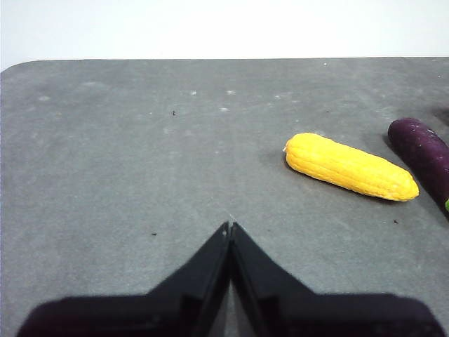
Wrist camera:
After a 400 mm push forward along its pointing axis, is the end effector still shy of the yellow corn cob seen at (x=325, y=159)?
no

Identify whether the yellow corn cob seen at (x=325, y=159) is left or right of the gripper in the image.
right

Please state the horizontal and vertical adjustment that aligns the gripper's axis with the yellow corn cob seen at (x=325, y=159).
right: 96 mm / down: 32 mm

